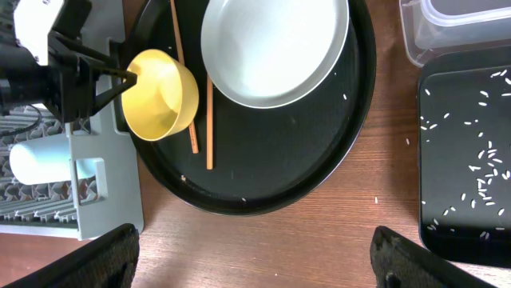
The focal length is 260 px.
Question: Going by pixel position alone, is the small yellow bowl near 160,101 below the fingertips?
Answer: no

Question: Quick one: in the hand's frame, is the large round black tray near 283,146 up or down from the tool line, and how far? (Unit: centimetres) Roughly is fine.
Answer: 7cm down

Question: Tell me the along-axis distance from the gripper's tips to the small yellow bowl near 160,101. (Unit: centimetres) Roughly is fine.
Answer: 31cm

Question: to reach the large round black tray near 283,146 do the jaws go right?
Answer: yes

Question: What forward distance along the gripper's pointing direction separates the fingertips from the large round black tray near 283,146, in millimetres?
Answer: 225mm

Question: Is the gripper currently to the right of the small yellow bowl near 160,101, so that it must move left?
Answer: yes

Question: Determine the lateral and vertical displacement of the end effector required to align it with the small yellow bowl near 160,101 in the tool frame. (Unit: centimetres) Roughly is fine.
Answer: 14cm left; 3cm down

